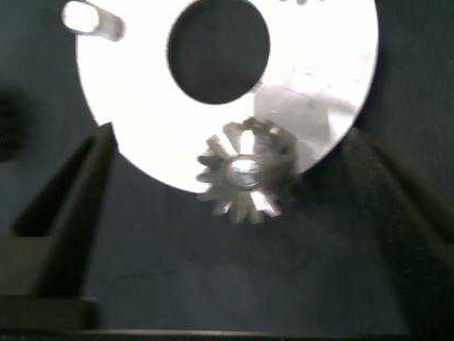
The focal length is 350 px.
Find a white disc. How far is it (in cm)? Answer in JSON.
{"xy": [308, 94], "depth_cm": 15.3}
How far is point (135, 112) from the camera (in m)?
0.17
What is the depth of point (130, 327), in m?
0.20
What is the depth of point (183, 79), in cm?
16.9
